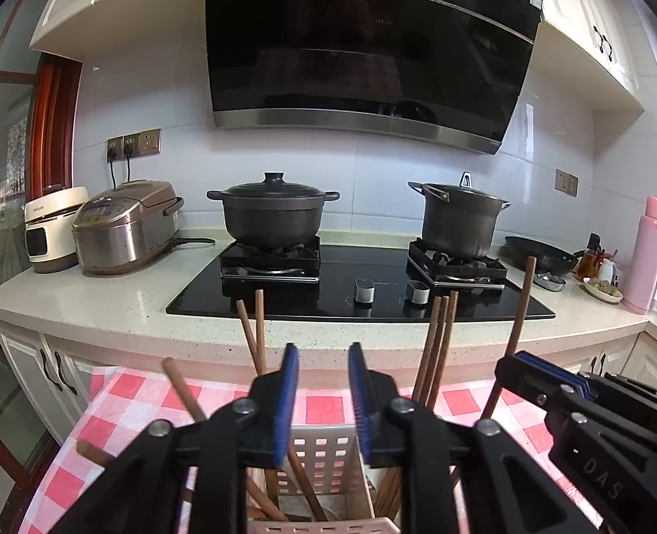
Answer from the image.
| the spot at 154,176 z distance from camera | 834 millimeters |
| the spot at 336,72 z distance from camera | 623 millimeters |
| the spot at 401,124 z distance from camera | 742 millimeters |
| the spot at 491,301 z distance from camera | 544 millimeters |
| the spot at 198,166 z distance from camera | 839 millimeters |
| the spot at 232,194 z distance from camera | 548 millimeters |
